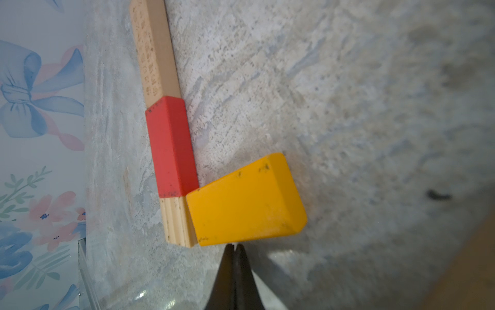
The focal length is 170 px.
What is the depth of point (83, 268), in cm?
42.3
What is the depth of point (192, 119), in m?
0.117
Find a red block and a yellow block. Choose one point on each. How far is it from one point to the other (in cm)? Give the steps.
Red block: at (169, 133), depth ≈ 10.8 cm
Yellow block: at (248, 206), depth ≈ 7.3 cm
Difference across the image ≈ 5.7 cm
Depth difference = 10.8 − 7.3 = 3.5 cm
Total distance = √(difference across the image² + depth difference²) = √(5.7² + 3.5²) = 6.7 cm
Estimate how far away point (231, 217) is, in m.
0.080
